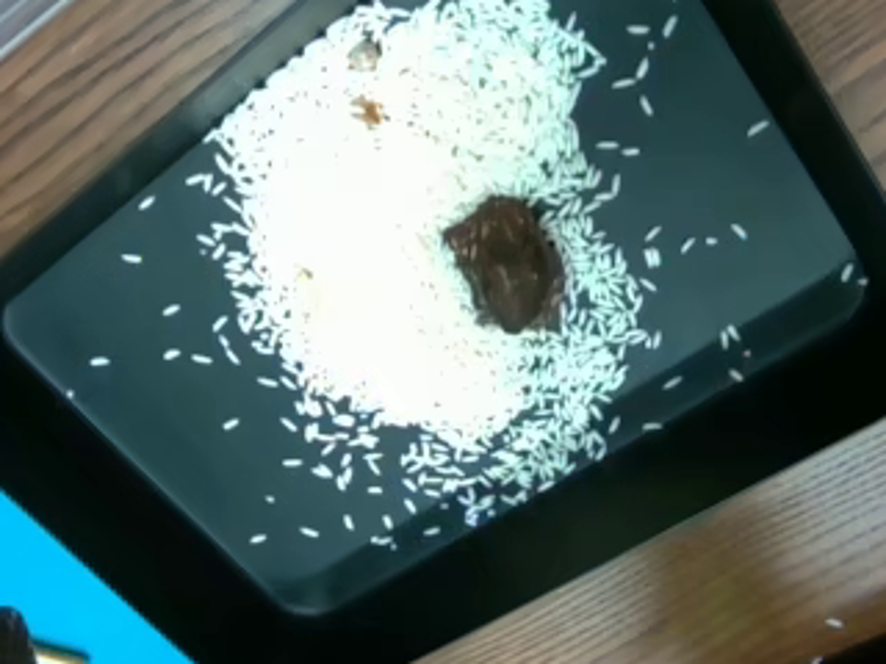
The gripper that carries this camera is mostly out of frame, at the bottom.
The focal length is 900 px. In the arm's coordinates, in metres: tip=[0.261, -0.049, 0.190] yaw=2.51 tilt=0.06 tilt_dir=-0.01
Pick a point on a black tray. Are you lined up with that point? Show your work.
Black tray: at (300, 612)
Going straight down, the gripper lands at: (497, 157)
Gap right in the picture ≈ -0.074 m
Gap up in the picture ≈ -0.185 m
Picture right, in the arm's axes = (cos(yaw), sin(yaw)) = (cos(2.51), sin(2.51)) = (-0.807, 0.590)
Picture up, in the arm's axes = (-sin(yaw), cos(yaw)) = (-0.590, -0.807)
Move = gap right · picture right + gap up · picture up = -0.074 · (-0.807, 0.590) + (-0.185) · (-0.590, -0.807) = (0.169, 0.106) m
Target = tip + move = (0.261, -0.049) + (0.169, 0.106) = (0.430, 0.057) m
Length of the move = √(0.169² + 0.106²) = 0.199 m
Lined up (within 0.02 m)? 0.199 ≥ 0.02, so no
